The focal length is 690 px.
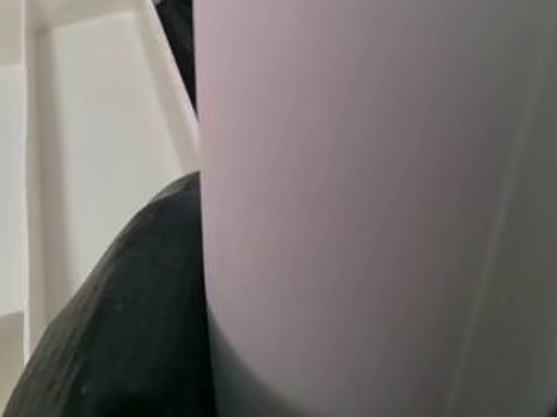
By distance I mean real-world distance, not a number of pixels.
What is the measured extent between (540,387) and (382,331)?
1.6cm

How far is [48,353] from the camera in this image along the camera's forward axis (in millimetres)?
62

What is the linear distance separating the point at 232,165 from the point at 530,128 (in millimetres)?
23

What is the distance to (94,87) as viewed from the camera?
0.254 meters

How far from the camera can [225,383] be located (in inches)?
2.61

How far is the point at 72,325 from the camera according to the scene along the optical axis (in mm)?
63

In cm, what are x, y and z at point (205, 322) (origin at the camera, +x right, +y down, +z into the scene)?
(-0.7, 1.0, 6.5)

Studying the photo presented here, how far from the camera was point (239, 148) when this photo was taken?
0.175 ft

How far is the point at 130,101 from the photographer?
24.7 cm

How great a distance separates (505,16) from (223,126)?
2.3cm

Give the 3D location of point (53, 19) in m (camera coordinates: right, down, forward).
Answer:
(-0.097, -0.082, 0.293)

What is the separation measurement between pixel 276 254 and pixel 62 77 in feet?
0.747

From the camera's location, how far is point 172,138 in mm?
226

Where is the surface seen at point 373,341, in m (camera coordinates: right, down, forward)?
(0.007, 0.010, 0.055)

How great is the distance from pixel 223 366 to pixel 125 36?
0.243 metres

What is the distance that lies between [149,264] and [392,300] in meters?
0.025

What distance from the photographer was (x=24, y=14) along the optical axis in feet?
0.914

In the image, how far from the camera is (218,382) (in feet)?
0.222
